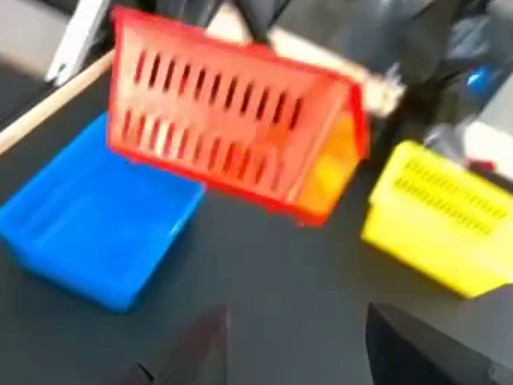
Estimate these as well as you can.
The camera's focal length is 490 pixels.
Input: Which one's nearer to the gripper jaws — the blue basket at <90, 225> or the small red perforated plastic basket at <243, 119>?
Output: Closest is the small red perforated plastic basket.
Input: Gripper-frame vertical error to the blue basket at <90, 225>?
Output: It's 7.1 cm down in the gripper's frame.
